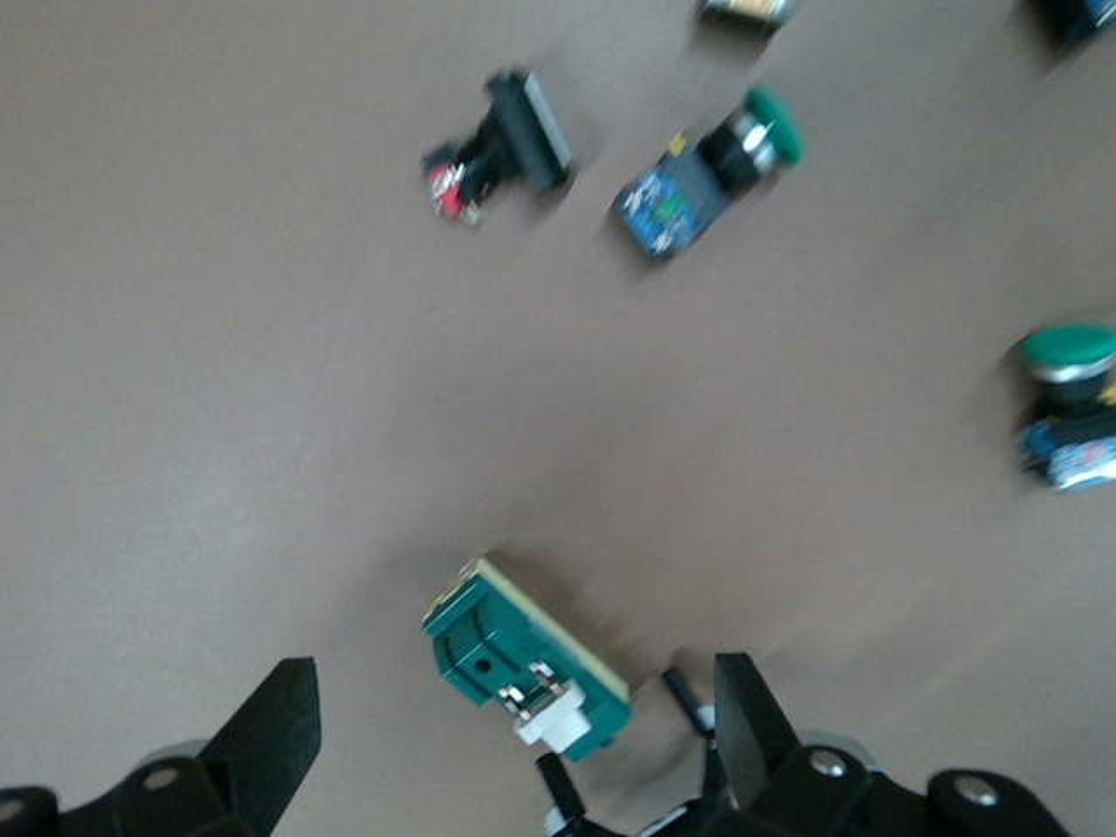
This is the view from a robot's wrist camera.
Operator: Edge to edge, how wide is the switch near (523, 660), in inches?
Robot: 2.0 in.
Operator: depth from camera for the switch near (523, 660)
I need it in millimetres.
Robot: 337 mm.
